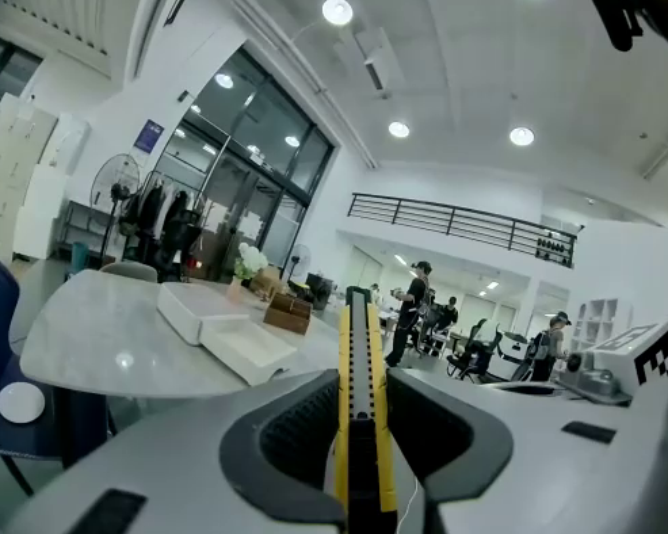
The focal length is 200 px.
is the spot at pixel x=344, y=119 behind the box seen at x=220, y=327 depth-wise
Yes

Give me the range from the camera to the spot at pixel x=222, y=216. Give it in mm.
It's 3878 millimetres away.

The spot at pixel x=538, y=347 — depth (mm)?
1770 millimetres or so.

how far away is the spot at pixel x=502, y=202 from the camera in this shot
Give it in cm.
The camera is 405.7 centimetres from the spot at pixel x=502, y=202.

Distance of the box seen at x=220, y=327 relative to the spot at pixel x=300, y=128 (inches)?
Close to 219.6 inches.

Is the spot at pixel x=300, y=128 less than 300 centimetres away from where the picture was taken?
No

